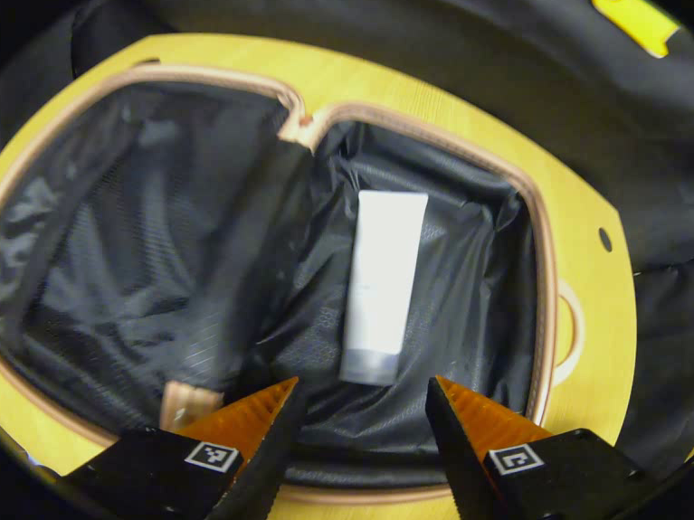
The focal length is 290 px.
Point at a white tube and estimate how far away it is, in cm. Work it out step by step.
Position in the image: (382, 285)
Edge pixels: (348, 283), (412, 290)
Apparent size = √((412 - 348)² + (290 - 283)²) = 64 px
Real size ≈ 4.8 cm
Distance = focal length · real size / apparent size = 290 · 4.8 / 64 = 21.8 cm
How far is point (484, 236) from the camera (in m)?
0.277
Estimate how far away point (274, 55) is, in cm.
27.1
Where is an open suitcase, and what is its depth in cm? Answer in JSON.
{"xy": [540, 297], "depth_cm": 21.5}
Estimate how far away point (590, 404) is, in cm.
29.9
